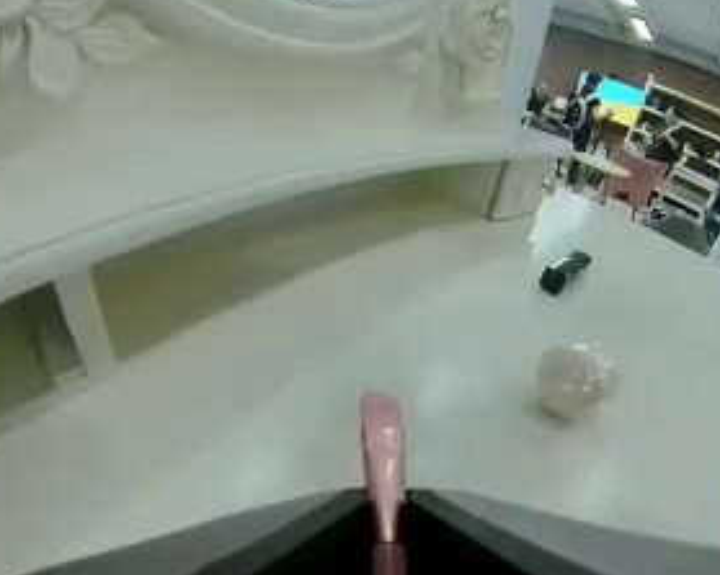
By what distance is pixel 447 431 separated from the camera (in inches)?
7.16

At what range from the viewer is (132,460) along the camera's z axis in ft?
0.470

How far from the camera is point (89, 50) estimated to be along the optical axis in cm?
17.4

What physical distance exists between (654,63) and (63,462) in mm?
4992

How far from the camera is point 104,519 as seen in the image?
120 mm

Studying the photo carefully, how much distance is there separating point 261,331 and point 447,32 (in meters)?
0.366

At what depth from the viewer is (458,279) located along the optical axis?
30.4cm

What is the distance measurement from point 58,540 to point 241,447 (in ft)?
0.270

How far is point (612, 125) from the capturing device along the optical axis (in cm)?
337.3

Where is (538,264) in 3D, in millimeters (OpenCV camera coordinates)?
(170, -23, 351)

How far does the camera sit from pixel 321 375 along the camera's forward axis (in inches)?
7.95

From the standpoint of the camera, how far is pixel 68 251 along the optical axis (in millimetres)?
114

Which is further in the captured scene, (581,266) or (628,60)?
(628,60)

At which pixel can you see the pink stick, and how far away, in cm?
[383,537], 9.5 cm

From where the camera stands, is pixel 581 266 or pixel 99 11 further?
pixel 581 266

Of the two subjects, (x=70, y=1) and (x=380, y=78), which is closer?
(x=70, y=1)

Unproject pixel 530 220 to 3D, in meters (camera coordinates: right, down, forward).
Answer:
(0.207, -0.083, 0.447)

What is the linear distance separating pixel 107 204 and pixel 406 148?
19.0 cm
